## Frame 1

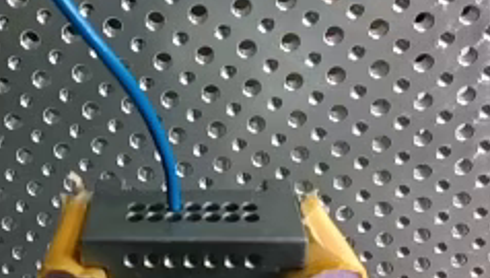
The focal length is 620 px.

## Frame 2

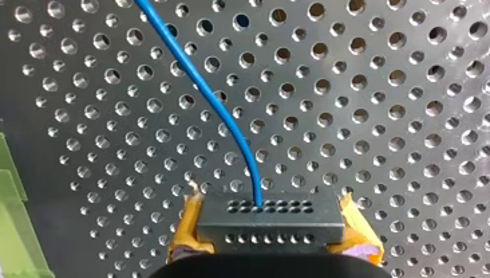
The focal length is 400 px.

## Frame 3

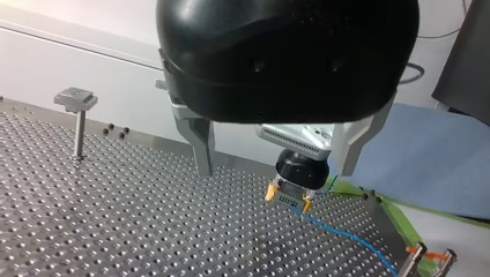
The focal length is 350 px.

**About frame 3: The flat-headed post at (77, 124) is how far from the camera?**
53.0 cm, roughly.

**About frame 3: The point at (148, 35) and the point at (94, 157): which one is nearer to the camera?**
Going with the point at (94, 157).

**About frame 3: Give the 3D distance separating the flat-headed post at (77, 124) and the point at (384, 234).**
Looks like 53.1 cm.

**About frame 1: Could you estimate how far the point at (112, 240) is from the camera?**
That's 11.0 cm.

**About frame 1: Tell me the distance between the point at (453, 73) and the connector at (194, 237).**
approx 22.8 cm

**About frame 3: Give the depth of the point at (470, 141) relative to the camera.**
The point at (470, 141) sits about 105.4 cm away.

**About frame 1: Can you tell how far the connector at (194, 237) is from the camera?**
The connector at (194, 237) sits about 11.0 cm away.

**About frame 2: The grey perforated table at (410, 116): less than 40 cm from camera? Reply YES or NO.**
YES

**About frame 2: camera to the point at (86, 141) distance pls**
I'd estimate 26.2 cm.

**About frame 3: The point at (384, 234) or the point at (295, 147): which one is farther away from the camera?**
Farther: the point at (384, 234)

